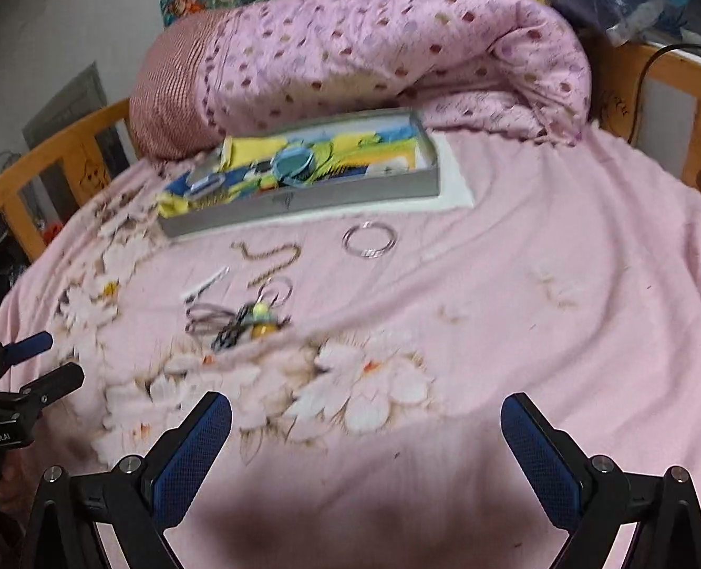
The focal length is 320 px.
Prompt: Is the spot at pixel (380,390) less than 30 cm out from the lens?
[a] Yes [b] No
Response: [a]

Prompt: Can you tell me which is farther away, the spot at pixel (350,305) or the spot at pixel (569,309)?
[a] the spot at pixel (569,309) [b] the spot at pixel (350,305)
Response: [b]

Prompt: What is the depth value of the spot at pixel (558,90)?
[a] 69.6 cm [b] 48.7 cm [c] 34.0 cm
Response: [c]

Prompt: How far is the spot at pixel (150,250) from me, looking through this camera?
[a] 36.1 cm [b] 22.0 cm
Response: [a]

Prompt: how far between the spot at pixel (421,414) and the spot at pixel (150,250)
[a] 66.8 cm [b] 37.8 cm
Response: [b]

Prompt: how far is the spot at pixel (520,326) from the spot at pixel (350,305) in real life
[a] 7.4 cm [b] 11.8 cm [c] 18.7 cm [d] 4.7 cm
Response: [b]

Prompt: From this vantage point, how far off is the spot at pixel (520,326)?
[a] 18.2 cm [b] 9.9 cm
Response: [a]

Prompt: the depth at the spot at pixel (421,414)?
[a] 7.6 cm [b] 15.9 cm
Response: [b]

